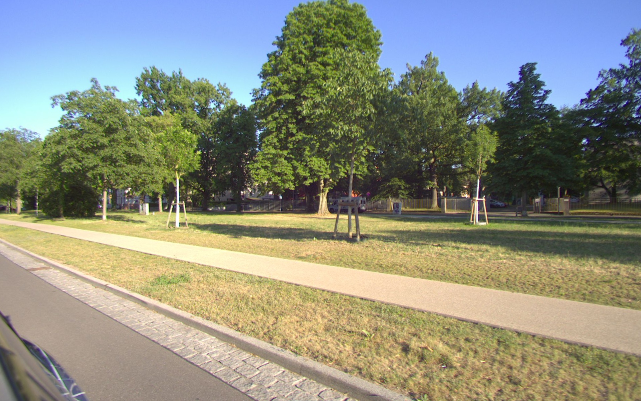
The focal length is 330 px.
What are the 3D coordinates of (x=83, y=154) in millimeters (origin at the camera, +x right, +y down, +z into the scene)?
(-14422, -2725, 20685)

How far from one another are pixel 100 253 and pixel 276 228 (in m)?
8.34

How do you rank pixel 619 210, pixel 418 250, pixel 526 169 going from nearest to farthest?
pixel 418 250, pixel 526 169, pixel 619 210

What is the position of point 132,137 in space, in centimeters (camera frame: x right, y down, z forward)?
(-1246, -411, 2270)

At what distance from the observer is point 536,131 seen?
24179mm

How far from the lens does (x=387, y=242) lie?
9.25 meters

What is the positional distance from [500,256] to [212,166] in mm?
50232

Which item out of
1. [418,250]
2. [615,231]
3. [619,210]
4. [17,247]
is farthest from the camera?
[619,210]

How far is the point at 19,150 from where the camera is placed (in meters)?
40.4

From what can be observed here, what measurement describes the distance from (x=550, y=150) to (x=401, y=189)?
113ft

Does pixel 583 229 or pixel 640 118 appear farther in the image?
pixel 640 118

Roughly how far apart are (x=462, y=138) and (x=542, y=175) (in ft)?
52.7

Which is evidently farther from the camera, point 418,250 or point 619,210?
point 619,210

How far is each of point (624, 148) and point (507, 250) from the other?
148ft

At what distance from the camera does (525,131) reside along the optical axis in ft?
75.4

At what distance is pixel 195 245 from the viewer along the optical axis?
10.9m

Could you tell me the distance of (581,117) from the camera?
4180 cm

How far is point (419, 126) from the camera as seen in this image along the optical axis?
9862 millimetres

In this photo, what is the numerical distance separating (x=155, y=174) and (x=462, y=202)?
144 ft

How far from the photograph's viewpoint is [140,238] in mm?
13486

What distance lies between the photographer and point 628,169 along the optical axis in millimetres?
38712

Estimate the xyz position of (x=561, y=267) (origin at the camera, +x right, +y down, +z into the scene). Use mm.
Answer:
(4389, 1185, 5957)

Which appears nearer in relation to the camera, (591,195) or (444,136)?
(444,136)
